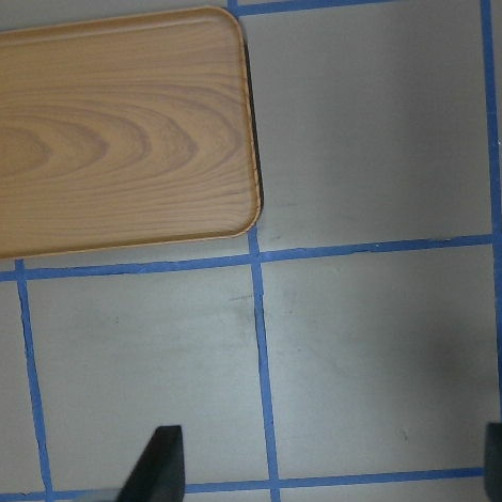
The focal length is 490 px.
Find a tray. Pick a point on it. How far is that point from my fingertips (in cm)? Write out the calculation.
Where the fingertips would meet: pixel (330, 435), depth ~ 16.0 cm
Tray: pixel (100, 134), depth ~ 49.2 cm
Ahead = object depth - fingertip depth = 49.2 - 16.0 = 33.2 cm
Right of the fingertips ~ -20.4 cm
Down from the fingertips ~ -17.9 cm
Distance = sqrt(ahead**2 + right**2 + down**2) = sqrt(33.2**2 + (-20.4)**2 + (-17.9)**2) = 42.9 cm
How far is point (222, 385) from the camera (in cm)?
51.1
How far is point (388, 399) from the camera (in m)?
0.506
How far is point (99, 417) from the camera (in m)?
0.518
